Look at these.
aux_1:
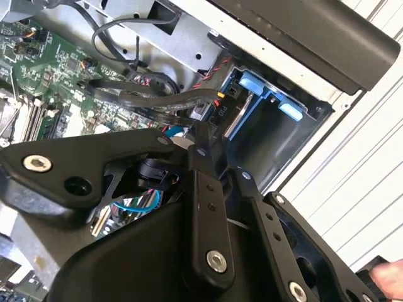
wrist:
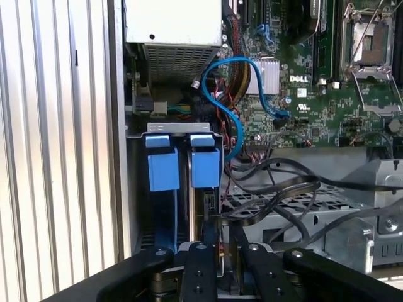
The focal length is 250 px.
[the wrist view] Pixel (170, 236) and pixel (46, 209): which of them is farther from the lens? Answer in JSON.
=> {"result": "pixel (46, 209)"}
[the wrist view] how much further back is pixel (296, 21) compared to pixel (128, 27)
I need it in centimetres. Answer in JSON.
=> {"result_cm": 12.3}
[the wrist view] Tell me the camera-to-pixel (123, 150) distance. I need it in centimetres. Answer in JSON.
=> {"result_cm": 16.0}
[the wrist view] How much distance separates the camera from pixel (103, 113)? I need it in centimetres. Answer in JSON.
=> {"result_cm": 30.9}
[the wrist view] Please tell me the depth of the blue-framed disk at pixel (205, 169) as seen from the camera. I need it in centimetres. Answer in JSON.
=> {"result_cm": 18.1}
